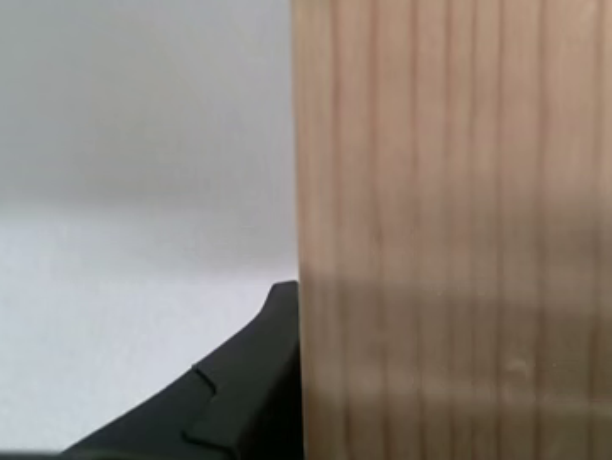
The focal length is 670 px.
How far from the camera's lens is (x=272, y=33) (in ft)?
0.548

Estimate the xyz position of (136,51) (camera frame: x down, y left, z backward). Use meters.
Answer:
(-0.042, 0.040, -0.161)

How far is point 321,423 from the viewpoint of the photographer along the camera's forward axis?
6.9 centimetres

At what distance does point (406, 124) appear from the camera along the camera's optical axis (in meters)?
0.061

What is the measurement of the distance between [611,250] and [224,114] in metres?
0.120

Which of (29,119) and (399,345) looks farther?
(29,119)

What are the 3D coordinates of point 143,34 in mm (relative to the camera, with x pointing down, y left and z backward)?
(-47, 38, -161)

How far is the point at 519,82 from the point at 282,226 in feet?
0.373

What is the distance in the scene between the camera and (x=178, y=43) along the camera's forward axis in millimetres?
163

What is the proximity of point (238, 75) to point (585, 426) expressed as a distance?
0.125m

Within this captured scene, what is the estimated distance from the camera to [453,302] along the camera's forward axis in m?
0.063

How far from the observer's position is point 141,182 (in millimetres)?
162

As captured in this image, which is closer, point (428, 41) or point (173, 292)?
point (428, 41)

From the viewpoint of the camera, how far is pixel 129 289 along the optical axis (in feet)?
0.530

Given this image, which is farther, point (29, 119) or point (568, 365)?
point (29, 119)

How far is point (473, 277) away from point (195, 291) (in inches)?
4.35

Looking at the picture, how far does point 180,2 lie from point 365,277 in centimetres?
12.0

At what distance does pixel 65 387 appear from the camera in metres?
0.159

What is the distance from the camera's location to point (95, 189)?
0.525 feet

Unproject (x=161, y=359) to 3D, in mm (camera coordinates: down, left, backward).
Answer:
(30, 34, -163)
